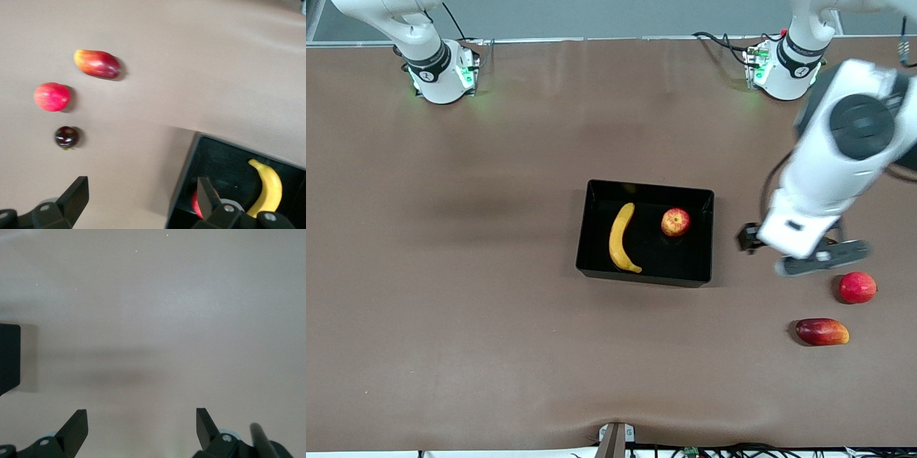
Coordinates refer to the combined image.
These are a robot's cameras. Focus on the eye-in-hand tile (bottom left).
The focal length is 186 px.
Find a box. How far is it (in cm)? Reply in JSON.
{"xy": [9, 356], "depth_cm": 59.1}
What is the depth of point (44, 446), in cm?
9.9
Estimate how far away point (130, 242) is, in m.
0.605
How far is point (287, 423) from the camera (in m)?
0.660
